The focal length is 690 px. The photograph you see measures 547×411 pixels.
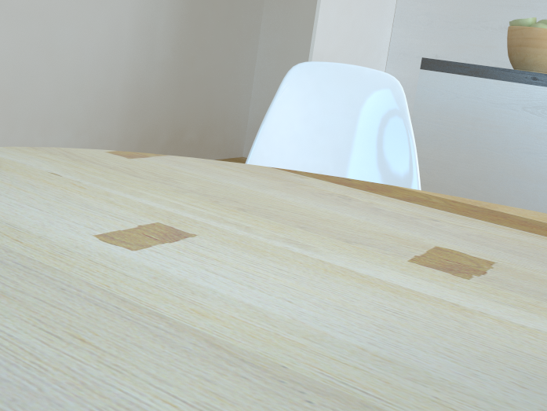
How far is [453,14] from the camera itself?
13.2ft

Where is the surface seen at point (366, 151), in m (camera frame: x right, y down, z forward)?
(0.21, -0.12, 1.55)

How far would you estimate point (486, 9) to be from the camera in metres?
3.94

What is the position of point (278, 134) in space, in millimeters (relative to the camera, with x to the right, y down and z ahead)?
(12, -157, 1534)

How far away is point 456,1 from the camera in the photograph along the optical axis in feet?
13.2

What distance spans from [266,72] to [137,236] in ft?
16.2

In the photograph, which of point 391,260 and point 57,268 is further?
point 391,260

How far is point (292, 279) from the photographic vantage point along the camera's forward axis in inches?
23.3

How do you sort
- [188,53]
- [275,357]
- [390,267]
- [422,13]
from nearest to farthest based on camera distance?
1. [275,357]
2. [390,267]
3. [422,13]
4. [188,53]

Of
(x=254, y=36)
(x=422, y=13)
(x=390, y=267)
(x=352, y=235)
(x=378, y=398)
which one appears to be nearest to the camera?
(x=378, y=398)

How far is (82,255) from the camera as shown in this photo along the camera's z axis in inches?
22.5

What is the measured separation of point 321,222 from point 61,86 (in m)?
3.40

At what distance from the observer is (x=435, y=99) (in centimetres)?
233

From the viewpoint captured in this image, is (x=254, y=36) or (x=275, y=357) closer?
(x=275, y=357)

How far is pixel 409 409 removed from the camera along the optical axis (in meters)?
0.40

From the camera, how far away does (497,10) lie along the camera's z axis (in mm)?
3905

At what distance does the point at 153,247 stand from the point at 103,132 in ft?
12.4

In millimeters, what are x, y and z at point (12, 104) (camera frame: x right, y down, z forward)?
(-1394, -533, 3629)

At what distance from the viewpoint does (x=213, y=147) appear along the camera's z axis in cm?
529

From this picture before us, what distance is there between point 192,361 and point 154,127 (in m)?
4.34

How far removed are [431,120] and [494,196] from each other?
0.32 metres

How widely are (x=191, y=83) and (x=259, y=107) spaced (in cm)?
81
